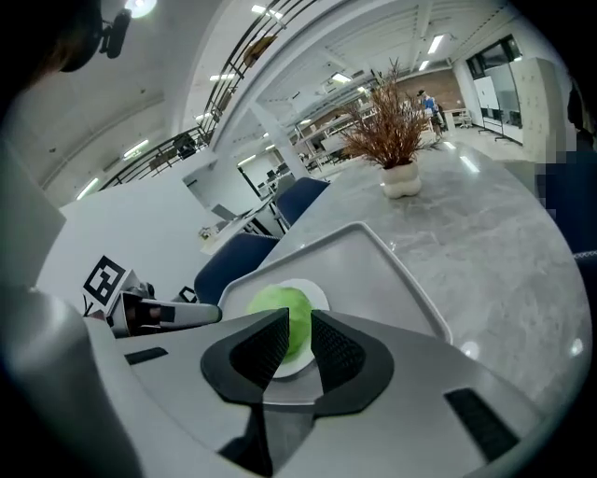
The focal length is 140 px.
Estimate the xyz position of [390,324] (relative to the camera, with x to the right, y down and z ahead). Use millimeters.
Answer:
(100, 91, 124)

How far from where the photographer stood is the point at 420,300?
4.46 inches

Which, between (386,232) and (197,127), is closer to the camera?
(386,232)

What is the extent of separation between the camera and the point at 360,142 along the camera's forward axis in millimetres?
237

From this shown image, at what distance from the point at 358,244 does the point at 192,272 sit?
2.812 meters

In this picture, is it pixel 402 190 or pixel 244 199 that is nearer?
pixel 402 190

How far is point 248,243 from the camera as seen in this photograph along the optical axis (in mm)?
532

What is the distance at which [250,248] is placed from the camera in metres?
0.524

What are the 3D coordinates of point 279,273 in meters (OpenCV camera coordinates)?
(-0.043, 0.070, 0.303)

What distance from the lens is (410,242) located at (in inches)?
7.72

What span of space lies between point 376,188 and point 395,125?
0.726ft

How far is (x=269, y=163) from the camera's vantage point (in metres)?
6.063

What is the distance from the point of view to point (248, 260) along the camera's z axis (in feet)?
1.643

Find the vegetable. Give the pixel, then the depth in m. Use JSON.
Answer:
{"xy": [277, 302], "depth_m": 0.166}

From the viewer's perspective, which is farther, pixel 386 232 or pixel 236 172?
pixel 236 172

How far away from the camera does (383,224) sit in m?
0.262

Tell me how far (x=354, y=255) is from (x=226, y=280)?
1.361 ft

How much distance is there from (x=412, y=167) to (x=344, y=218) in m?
0.199
